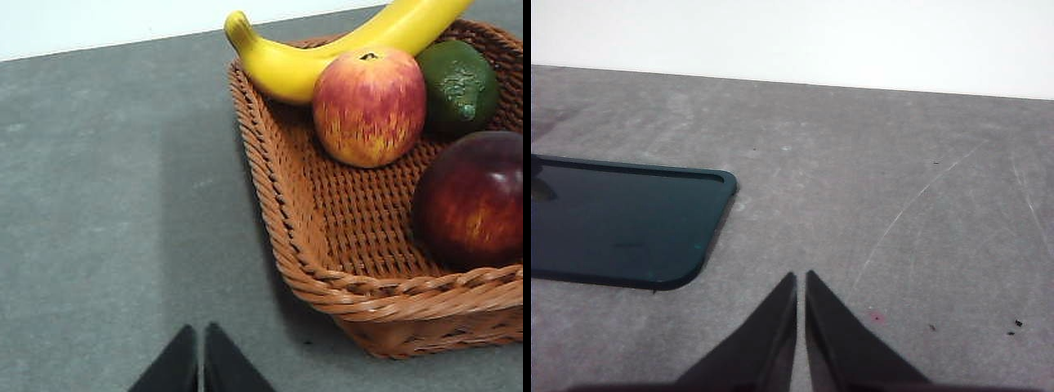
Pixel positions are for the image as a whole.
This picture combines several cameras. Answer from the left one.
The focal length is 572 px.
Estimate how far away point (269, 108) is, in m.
0.42
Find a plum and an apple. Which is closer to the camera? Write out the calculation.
Plum: pixel (484, 199), depth: about 25.7 cm
Apple: pixel (369, 108), depth: about 34.2 cm
Compare the depths: 25.7 < 34.2
Answer: plum
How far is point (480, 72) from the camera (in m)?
0.36
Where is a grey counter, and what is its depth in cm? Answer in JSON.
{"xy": [39, 253], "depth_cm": 36.2}
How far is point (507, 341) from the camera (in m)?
0.25
